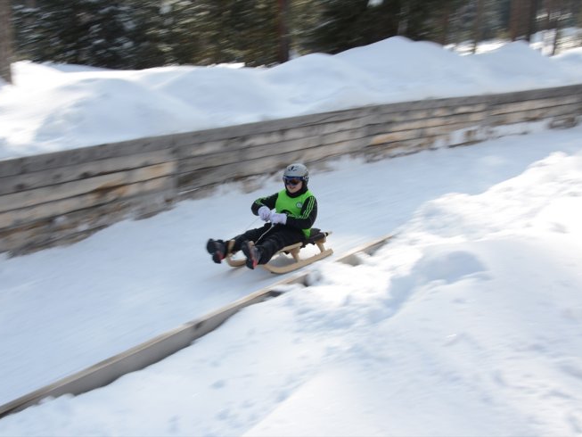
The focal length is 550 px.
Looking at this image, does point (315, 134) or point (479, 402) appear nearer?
point (479, 402)

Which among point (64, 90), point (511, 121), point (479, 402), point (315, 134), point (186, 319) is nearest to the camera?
point (479, 402)

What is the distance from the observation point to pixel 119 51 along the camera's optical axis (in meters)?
12.2

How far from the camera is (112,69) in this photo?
1243 centimetres

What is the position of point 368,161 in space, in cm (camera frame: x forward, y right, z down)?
(873, 122, -89)

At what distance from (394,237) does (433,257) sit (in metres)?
1.44

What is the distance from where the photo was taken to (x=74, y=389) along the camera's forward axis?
3.11 meters

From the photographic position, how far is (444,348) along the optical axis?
2958 mm

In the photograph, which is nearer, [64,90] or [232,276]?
[232,276]

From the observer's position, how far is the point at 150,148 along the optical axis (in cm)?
607

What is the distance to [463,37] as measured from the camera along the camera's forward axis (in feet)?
101

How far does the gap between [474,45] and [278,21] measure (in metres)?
7.37

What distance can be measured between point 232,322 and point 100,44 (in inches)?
394

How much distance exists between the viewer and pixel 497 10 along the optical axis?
35651 mm

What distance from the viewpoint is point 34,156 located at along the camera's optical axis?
5.09 meters

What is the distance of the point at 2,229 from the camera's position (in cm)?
496

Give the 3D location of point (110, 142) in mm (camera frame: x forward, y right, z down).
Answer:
(5764, -1897, -798)

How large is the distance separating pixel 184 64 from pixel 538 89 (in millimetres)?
7928

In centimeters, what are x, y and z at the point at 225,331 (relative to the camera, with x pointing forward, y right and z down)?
(385, -45, 79)

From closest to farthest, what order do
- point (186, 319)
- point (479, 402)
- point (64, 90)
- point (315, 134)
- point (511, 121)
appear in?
point (479, 402) → point (186, 319) → point (64, 90) → point (315, 134) → point (511, 121)

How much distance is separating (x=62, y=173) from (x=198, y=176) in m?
1.74

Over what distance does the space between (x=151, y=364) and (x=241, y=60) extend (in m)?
11.7

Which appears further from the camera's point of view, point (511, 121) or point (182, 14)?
point (182, 14)
